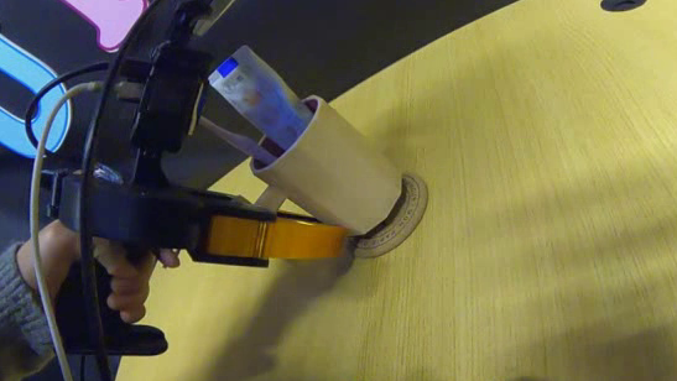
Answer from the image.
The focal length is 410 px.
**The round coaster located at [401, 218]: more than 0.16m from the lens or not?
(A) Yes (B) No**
A

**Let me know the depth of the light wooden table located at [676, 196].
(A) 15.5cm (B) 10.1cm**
A

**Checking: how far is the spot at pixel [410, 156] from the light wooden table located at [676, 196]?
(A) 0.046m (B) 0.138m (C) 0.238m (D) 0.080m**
C

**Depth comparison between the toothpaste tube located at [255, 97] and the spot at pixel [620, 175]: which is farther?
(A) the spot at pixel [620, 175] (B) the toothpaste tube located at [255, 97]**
B

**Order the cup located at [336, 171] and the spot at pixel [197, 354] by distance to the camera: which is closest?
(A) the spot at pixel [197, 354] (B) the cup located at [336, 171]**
B

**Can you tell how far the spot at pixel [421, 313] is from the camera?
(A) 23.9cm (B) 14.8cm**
A

